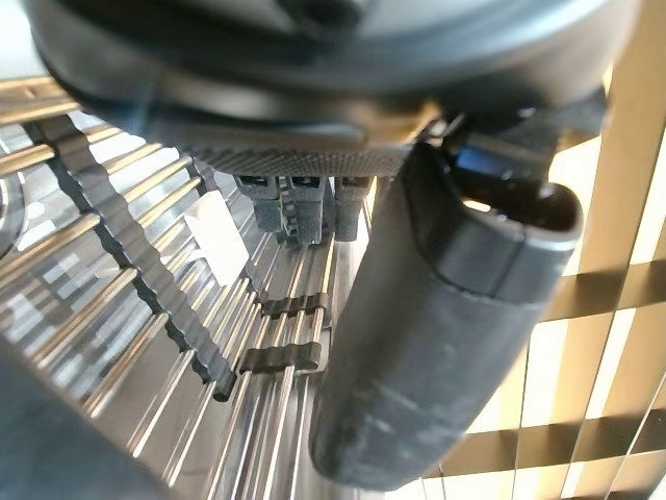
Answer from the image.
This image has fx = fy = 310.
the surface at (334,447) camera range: 7.8 cm
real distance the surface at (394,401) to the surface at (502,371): 2.2 cm
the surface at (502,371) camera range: 6.0 cm
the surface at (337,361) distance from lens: 7.2 cm
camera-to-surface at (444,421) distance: 6.4 cm
